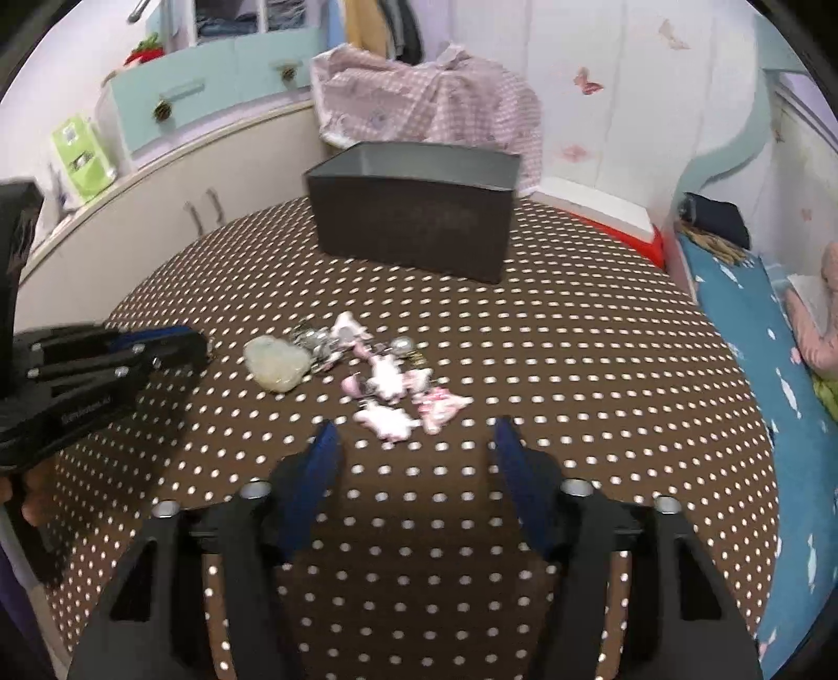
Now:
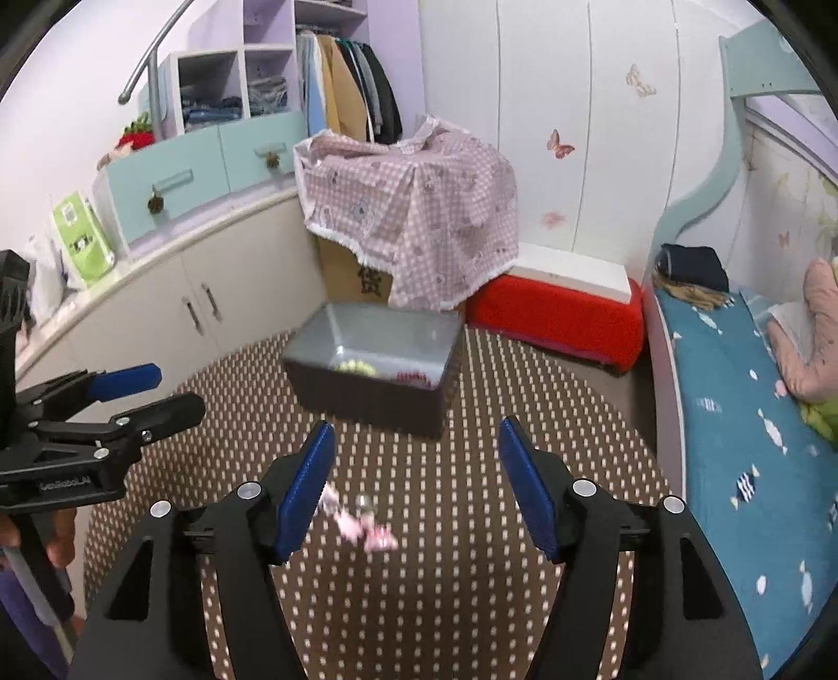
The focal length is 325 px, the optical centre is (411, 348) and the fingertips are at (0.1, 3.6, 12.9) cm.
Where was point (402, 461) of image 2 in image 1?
[455, 301]
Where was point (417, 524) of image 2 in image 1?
[480, 374]
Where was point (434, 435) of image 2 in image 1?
[494, 280]
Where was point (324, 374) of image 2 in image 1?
[362, 187]
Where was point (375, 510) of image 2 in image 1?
[423, 356]
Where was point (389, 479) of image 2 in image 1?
[440, 322]
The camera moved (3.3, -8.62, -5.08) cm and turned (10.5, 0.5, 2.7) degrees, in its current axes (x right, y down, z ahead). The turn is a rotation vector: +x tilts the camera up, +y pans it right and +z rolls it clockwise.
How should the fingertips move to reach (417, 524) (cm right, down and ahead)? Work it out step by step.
In image 1: (480, 374)
Lens distortion: too large to triangulate
Depth by eye ≈ 21.2 cm
Right of the camera ≈ 0.4 cm
Down from the camera ≈ 12.9 cm
From the fingertips = (right, down, depth) - fingertips = (0.4, 12.9, 21.2) - (0.1, 3.6, 12.9) = (0.3, 9.3, 8.3) cm
Between the fingers? no
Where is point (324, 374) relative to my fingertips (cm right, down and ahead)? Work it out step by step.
In image 1: (362, 187)
Lens distortion: too large to triangulate
Depth by eye ≈ 25.7 cm
Right of the camera ≈ -7.1 cm
Down from the camera ≈ 2.1 cm
From the fingertips = (right, down, depth) - fingertips = (-7.1, 2.1, 25.7) - (0.1, 3.6, 12.9) = (-7.2, -1.5, 12.8) cm
Between the fingers? no
